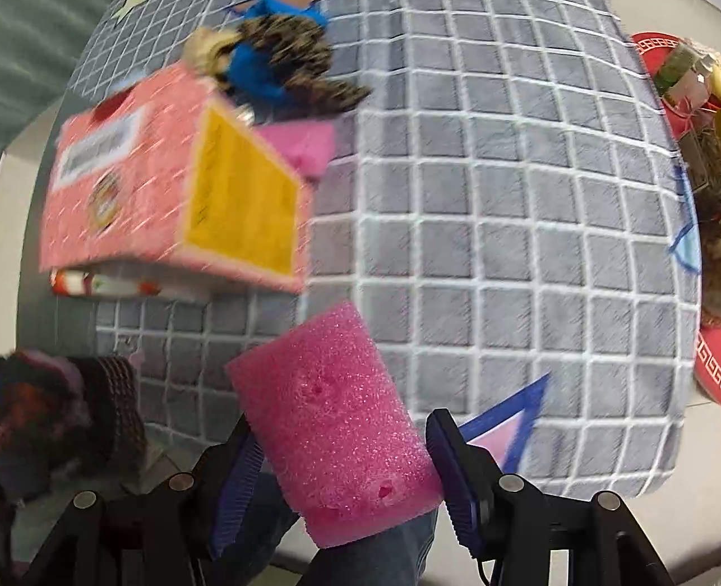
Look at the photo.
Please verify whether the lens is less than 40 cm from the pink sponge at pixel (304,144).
Yes.

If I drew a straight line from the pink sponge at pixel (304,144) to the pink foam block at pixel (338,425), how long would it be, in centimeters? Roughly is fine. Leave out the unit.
18

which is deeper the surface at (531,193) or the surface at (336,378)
surface at (531,193)

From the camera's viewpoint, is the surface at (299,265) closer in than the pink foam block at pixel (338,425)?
No.

